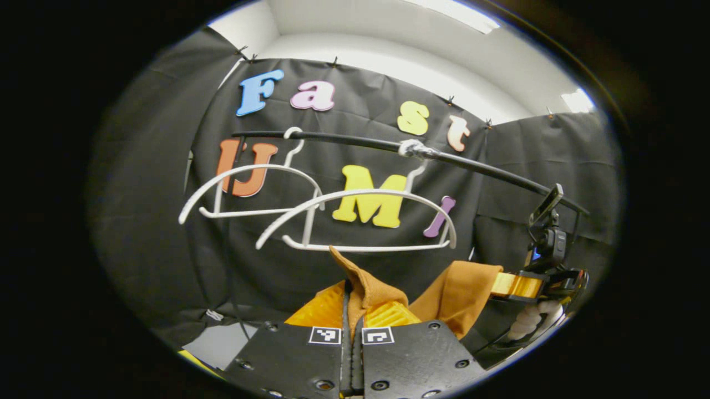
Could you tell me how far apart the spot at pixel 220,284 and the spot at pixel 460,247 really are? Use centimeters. 140.9 centimeters
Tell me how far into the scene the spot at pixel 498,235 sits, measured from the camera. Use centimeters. 69.4 centimeters
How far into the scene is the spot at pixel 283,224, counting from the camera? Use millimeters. 757 millimeters
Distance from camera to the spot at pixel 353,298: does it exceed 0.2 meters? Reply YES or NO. NO
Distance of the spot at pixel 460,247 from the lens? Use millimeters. 843 millimeters
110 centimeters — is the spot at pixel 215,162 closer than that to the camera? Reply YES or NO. YES
